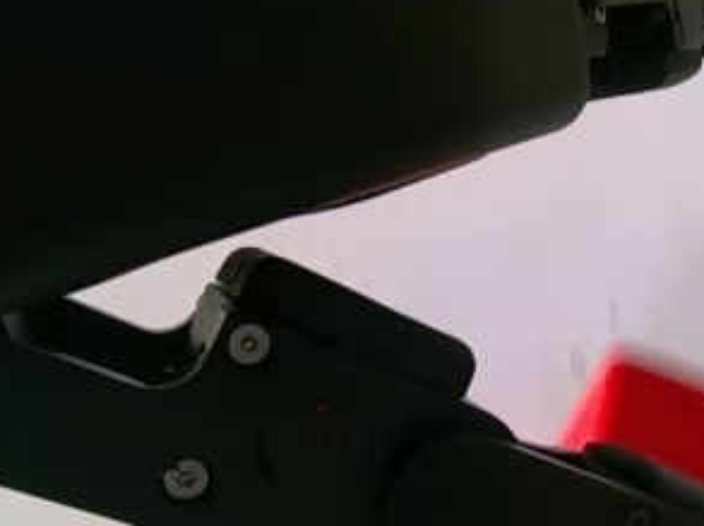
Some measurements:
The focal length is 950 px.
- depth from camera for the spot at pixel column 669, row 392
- 188 millimetres.
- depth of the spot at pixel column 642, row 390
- 187 millimetres.
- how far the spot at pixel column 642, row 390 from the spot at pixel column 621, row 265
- 81 millimetres.
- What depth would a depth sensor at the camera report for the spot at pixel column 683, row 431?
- 182 millimetres.
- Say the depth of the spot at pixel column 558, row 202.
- 278 millimetres.
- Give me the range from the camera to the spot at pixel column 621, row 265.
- 262 millimetres.
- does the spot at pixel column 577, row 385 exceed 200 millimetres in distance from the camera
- Yes.
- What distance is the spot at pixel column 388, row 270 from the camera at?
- 254 millimetres.
